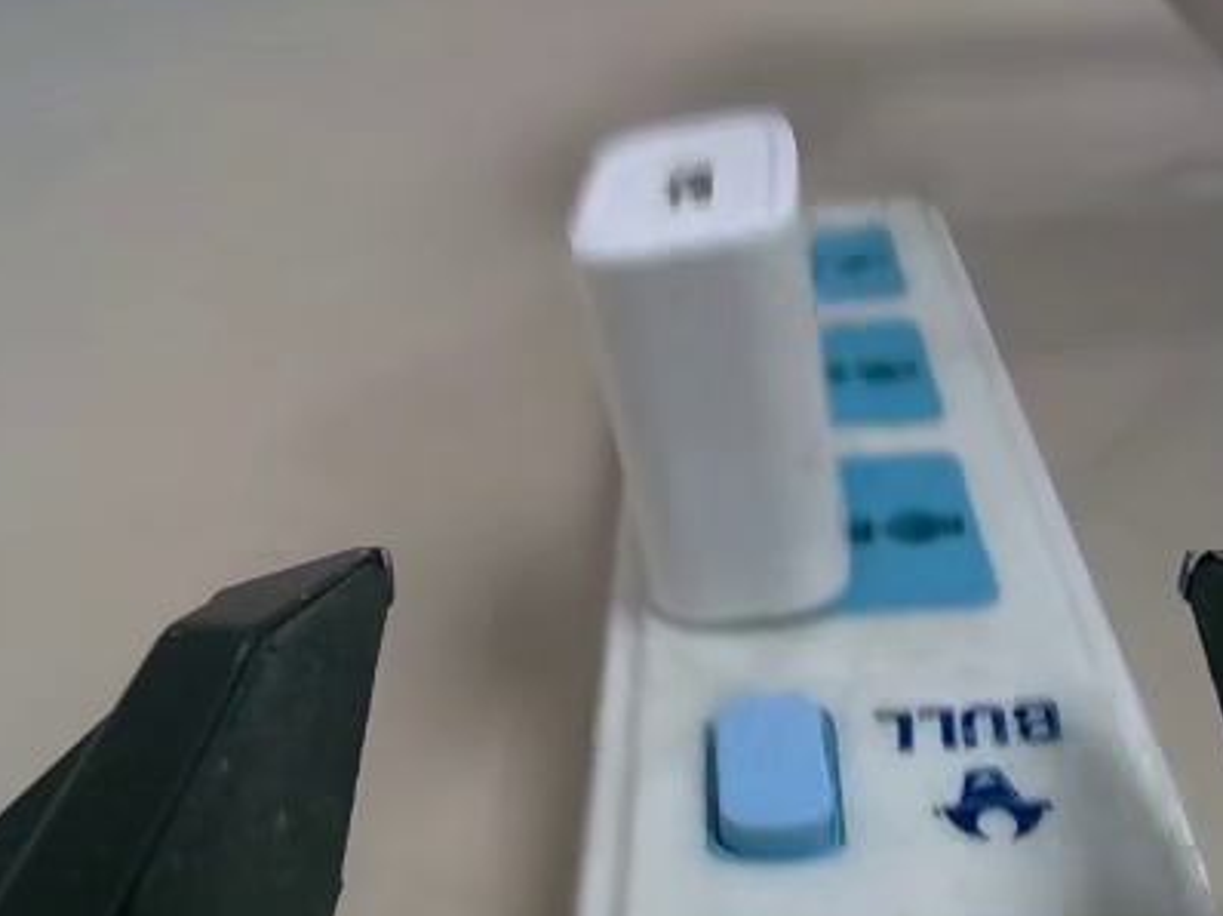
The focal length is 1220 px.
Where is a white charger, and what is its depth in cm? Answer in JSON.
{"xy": [898, 902], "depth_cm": 10.7}
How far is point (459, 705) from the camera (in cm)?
18.3
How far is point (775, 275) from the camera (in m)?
0.117
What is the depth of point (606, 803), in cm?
12.2
